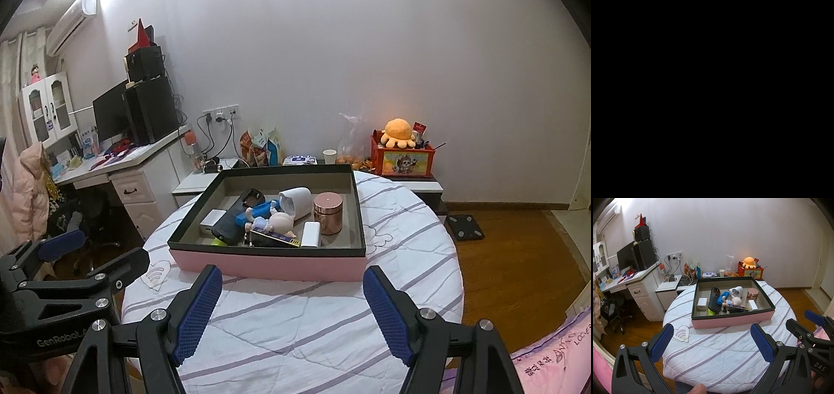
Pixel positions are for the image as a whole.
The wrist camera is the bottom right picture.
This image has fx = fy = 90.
Query: Am I right that the round table seen at column 728, row 349 is closer to the camera than the black case seen at column 714, row 300, or not?
(a) No (b) Yes
Result: b
Query: What's the camera's distance to pixel column 693, row 320?
(a) 27 cm (b) 18 cm
Result: a
Query: Determine whether the orange plush seen at column 749, row 262 or the blue toy seen at column 722, row 297 is closer to the camera.
(a) the blue toy (b) the orange plush
Result: a
Query: How far is the copper jar seen at column 752, row 295 from me, looking through this camera?
(a) 5 cm (b) 18 cm (c) 9 cm (d) 34 cm
Result: d
Query: Which of these is closer to the viewer: the doll seen at column 736, row 302 or pixel column 669, row 256?
(a) pixel column 669, row 256 (b) the doll seen at column 736, row 302
Result: b
Query: Which sits closer to the camera, pixel column 760, row 229 or pixel column 685, row 320, in this frame?
(a) pixel column 760, row 229 (b) pixel column 685, row 320
Result: b
Query: Please estimate how far the copper jar seen at column 752, row 295 lies from the black case seen at column 714, row 300.
(a) 29 cm (b) 15 cm (c) 8 cm
Result: b
Query: how far away is pixel column 765, row 237 from the camera in this shot
(a) 57 cm (b) 101 cm
Result: b
